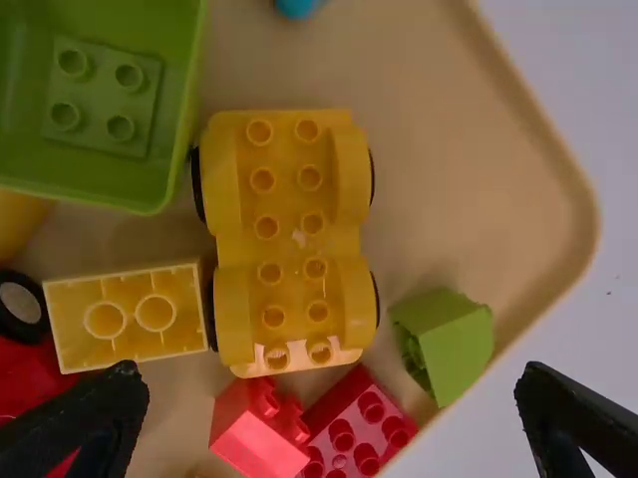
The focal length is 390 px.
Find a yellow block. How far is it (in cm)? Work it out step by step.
Location: (131, 317)
Opposite edges: (52, 328), (203, 305)
Span in pixels = sqrt((203 - 52)^2 + (328 - 305)^2) = 153 px
Physical span ≈ 4.8 cm
Distance = focal length * physical span / span in pixels = 390 * 4.8 / 153 = 12.2 cm
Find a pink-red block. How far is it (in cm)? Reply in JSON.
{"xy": [256, 428], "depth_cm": 13.6}
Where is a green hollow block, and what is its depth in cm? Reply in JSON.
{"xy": [105, 101], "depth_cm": 12.4}
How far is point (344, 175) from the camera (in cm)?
13.2
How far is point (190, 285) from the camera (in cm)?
13.5
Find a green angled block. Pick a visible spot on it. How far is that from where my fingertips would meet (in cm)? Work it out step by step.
Where the fingertips would meet: pixel (329, 383), depth ≈ 9.5 cm
Green angled block: pixel (449, 345), depth ≈ 14.8 cm
Ahead = object depth - fingertip depth = 14.8 - 9.5 = 5.3 cm
Right of the fingertips ≈ 4.6 cm
Down from the fingertips ≈ 0.5 cm
Total distance = sqrt(ahead^2 + right^2 + down^2) = sqrt(5.3^2 + 4.6^2 + 0.5^2) = 7.0 cm
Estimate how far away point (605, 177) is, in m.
0.19
